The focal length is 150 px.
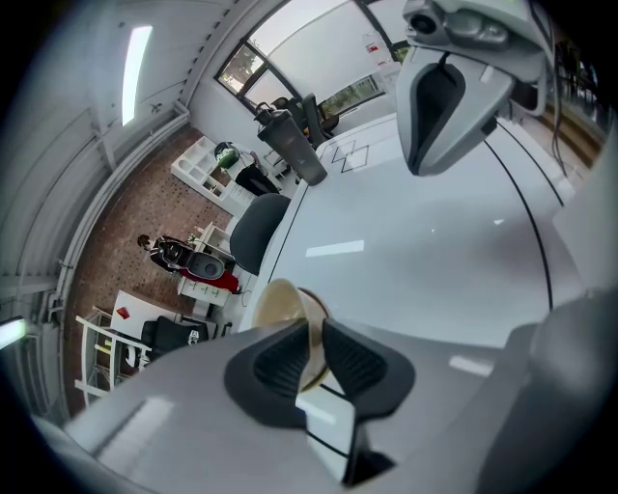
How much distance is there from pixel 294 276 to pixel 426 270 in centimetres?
20.7

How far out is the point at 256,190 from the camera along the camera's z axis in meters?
2.459

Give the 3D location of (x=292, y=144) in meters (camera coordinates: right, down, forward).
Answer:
(-0.047, -0.230, 0.289)

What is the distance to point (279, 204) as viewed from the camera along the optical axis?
2.461 feet

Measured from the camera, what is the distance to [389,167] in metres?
0.248

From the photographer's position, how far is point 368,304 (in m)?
0.166

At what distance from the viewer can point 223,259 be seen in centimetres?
256.6

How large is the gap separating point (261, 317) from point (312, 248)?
15.7cm

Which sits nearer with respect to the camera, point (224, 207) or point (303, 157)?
point (303, 157)

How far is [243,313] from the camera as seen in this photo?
1.678m

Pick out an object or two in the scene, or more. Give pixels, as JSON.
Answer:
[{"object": "bowls", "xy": [280, 307]}]

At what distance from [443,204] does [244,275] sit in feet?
7.745

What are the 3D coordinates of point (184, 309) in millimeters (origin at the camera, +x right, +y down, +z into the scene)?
(-2237, 1114, 1942)

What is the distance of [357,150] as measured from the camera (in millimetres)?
343

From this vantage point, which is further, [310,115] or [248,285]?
[248,285]

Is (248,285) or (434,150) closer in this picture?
(434,150)

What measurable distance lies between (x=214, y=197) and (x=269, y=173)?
1.188 meters

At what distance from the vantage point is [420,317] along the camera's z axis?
0.124m
